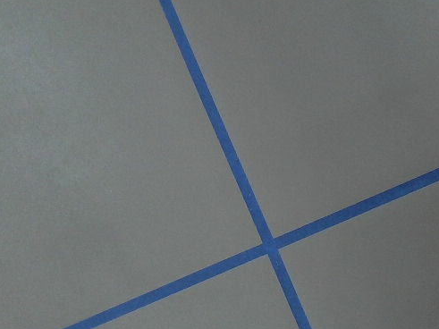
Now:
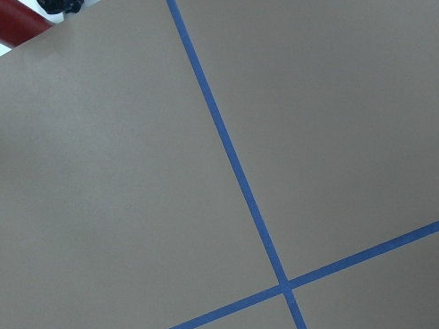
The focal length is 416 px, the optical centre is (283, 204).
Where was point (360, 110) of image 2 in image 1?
[360, 26]
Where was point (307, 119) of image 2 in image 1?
[293, 38]
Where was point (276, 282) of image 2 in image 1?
[259, 241]
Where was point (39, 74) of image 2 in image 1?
out of view
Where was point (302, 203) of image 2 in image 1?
[289, 144]
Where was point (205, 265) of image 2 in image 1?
[171, 223]
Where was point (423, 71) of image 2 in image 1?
out of view
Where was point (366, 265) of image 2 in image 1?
[368, 217]
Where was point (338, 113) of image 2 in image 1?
[332, 31]
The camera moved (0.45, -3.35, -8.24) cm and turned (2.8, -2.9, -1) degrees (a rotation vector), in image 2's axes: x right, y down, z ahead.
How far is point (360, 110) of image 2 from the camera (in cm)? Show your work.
In image 1: (360, 26)
Lens distortion: small
Without the rotation = (360, 26) rotated by (-2.8, 2.9, 1) degrees = (383, 49)
Parallax in y = 49 - 110 = -61 px
Pixels from centre = 49 - 204 = -155 px
Depth = (focal length * move down - pixels from centre * move ahead) / parallax = (416 * (-3.35) - (-155) * (-8.24)) / (-61) = (-1393.6 - 1277.2) / (-61) = -2670.8 / (-61) = 43.8 cm
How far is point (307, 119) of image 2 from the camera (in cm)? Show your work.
In image 1: (293, 38)
Lens distortion: small
Without the rotation = (293, 38) rotated by (-2.8, 2.9, 1) degrees = (316, 61)
Parallax in y = 61 - 119 = -58 px
Pixels from centre = 61 - 204 = -143 px
Depth = (focal length * move down - pixels from centre * move ahead) / parallax = (416 * (-3.35) - (-143) * (-8.24)) / (-58) = (-1393.6 - 1178.32) / (-58) = -2571.92 / (-58) = 44.3 cm
